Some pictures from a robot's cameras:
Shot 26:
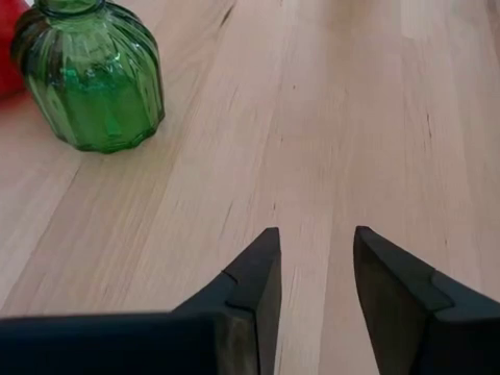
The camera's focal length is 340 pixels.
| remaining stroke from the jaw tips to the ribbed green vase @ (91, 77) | 6.4 cm |
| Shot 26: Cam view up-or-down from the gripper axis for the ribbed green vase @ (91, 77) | up |
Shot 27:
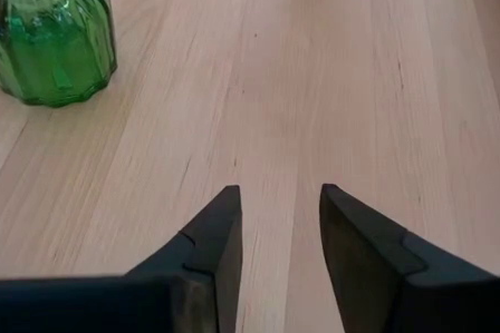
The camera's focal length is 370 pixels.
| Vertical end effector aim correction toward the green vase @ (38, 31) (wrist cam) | up |
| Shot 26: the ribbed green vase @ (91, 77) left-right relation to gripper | left |
